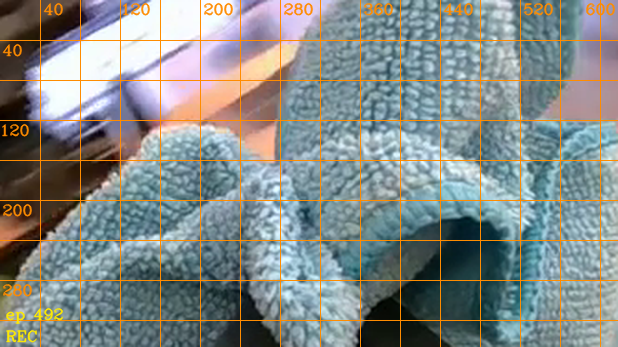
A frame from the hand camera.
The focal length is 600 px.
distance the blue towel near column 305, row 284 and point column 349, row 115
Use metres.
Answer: It comes to 0.031 meters.
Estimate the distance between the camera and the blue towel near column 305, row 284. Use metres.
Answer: It's roughly 0.081 meters from the lens.
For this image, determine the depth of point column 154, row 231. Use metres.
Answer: About 0.112 meters.
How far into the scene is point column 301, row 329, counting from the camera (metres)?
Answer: About 0.075 meters.
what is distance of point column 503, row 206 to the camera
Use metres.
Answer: Roughly 0.090 meters.
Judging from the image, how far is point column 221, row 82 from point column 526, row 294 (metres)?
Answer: That's roughly 0.868 meters.
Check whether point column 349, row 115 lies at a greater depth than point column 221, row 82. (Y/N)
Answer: N
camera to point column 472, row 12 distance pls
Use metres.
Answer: It's roughly 0.097 meters from the lens.
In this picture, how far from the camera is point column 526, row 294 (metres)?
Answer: Around 0.104 meters.
